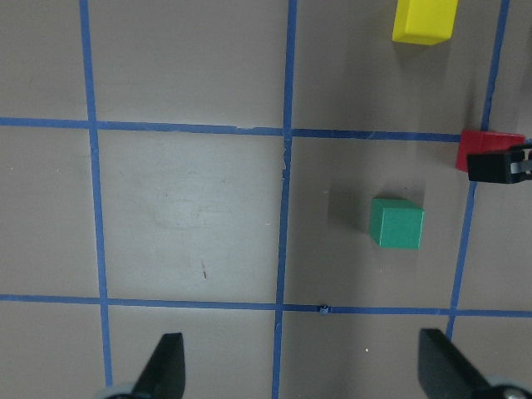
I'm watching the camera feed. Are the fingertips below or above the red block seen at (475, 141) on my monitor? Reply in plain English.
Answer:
The fingertips appear below the red block seen at (475, 141) in the picture.
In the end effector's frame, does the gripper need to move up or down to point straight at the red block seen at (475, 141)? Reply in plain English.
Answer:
The gripper should go up.
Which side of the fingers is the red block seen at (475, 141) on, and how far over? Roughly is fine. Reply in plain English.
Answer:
Approximately 0.22 m to the right.
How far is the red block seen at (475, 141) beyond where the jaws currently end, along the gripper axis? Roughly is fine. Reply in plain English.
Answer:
0.30 m in the pointing direction.
